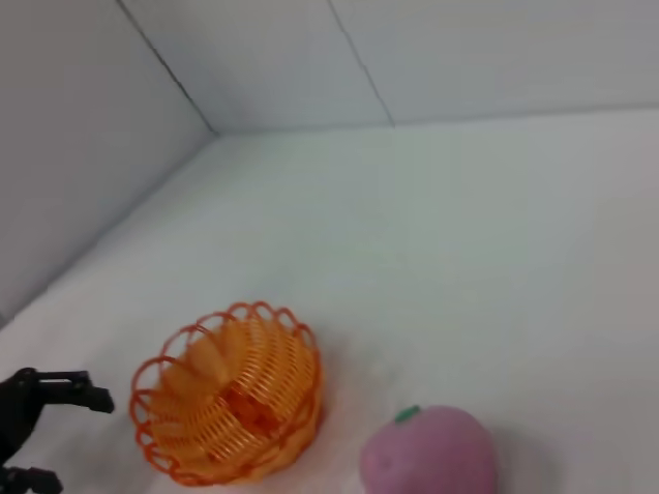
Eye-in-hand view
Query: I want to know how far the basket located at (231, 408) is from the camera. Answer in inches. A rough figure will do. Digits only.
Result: 17
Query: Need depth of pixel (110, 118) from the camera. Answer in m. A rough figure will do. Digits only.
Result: 0.89
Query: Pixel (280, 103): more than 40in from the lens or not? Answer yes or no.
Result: No
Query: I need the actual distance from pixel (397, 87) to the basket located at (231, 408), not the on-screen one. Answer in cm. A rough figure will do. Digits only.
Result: 35
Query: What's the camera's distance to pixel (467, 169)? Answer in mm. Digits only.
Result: 520
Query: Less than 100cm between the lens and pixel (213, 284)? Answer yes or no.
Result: Yes
